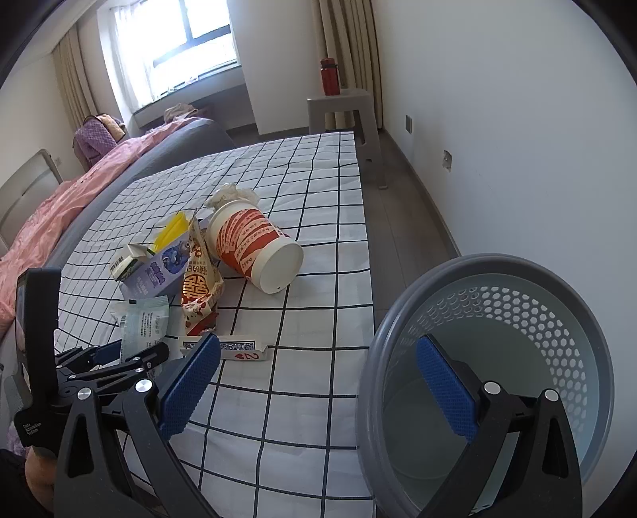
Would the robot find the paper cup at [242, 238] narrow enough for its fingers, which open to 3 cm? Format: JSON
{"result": false}
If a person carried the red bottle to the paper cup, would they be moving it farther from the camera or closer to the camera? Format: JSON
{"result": "closer"}
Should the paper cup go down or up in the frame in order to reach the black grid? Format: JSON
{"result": "down"}
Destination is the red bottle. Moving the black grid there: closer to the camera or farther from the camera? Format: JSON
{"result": "farther"}
